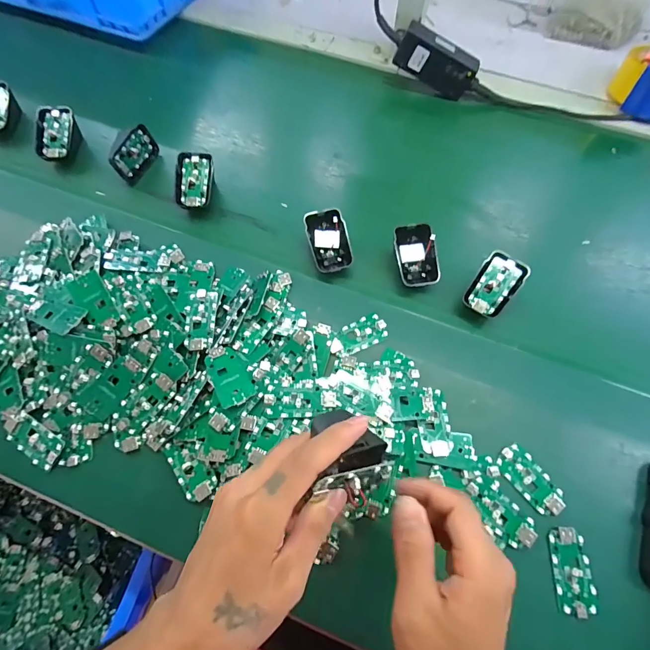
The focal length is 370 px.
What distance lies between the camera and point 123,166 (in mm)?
466

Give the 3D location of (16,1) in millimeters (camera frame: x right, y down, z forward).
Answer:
(-515, -540, 624)

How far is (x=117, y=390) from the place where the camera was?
35.3 centimetres

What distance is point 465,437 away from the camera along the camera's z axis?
1.161ft

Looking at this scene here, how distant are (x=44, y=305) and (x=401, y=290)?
37.7 centimetres

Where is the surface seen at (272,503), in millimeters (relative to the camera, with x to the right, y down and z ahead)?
(-28, 94, 197)

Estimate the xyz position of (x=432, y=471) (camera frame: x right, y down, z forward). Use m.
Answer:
(0.100, 0.135, 0.346)

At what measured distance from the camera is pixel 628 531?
0.33 metres

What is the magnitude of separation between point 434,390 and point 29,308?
41.6 cm

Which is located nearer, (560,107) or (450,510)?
(450,510)

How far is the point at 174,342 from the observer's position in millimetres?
370

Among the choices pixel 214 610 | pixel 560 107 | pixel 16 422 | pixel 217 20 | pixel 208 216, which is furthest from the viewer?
pixel 217 20

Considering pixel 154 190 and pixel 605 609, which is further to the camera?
pixel 154 190

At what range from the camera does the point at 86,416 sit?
1.151ft

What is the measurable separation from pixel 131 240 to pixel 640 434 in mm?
564

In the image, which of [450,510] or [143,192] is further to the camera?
[143,192]

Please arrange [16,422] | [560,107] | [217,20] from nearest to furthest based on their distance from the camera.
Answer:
[16,422], [560,107], [217,20]

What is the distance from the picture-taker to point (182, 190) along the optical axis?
45.4 cm

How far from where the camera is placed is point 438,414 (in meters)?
0.36

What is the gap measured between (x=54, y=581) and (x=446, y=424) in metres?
0.67

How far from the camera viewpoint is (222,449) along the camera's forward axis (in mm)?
329

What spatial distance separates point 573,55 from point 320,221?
565 mm

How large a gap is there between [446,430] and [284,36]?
0.68 meters
